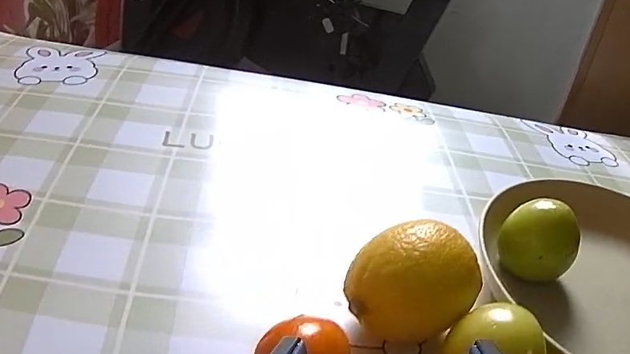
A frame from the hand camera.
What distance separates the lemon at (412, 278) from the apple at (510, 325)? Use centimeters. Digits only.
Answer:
4.6
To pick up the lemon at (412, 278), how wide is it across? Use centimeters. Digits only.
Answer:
5.9
